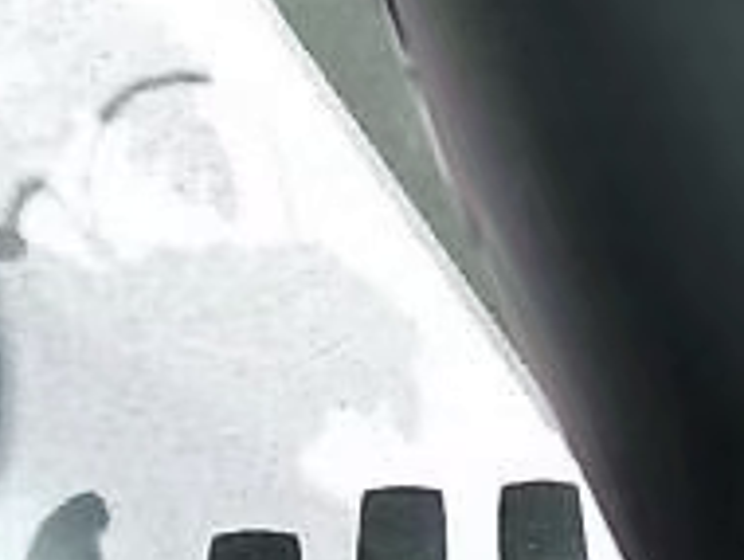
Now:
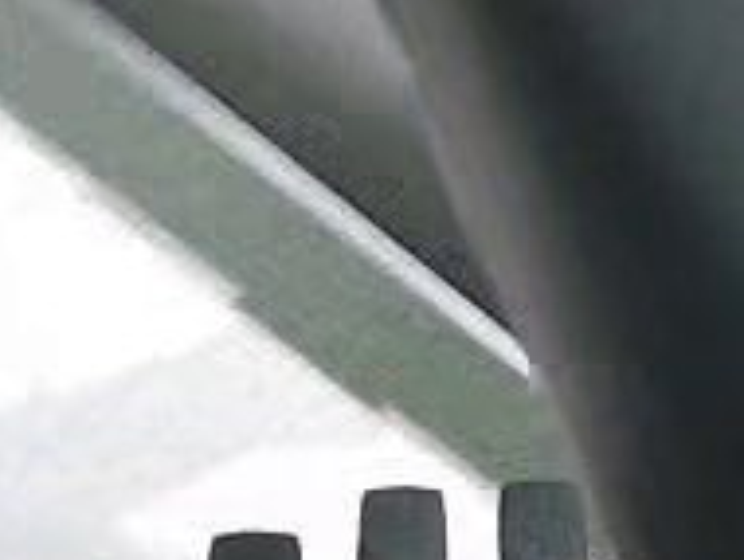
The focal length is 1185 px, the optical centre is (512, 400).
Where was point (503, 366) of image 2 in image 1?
hidden
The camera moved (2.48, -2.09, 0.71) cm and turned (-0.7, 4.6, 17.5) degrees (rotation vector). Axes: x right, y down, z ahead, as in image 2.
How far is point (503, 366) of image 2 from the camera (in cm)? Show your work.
In image 1: hidden, so can't triangulate
Estimated depth ~ 72.8 cm
